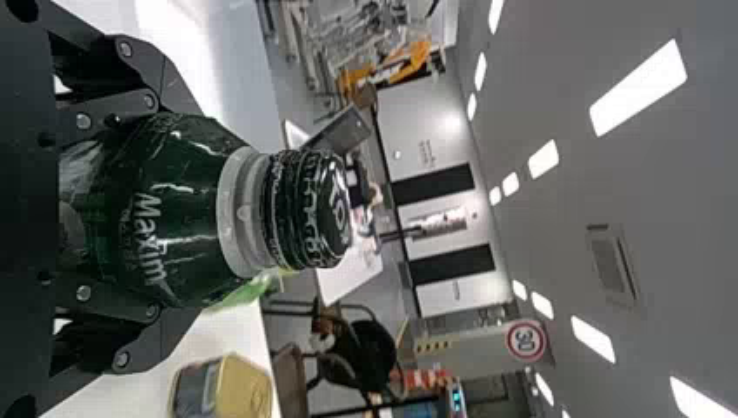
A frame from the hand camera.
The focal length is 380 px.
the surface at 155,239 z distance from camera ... 10.2 cm.
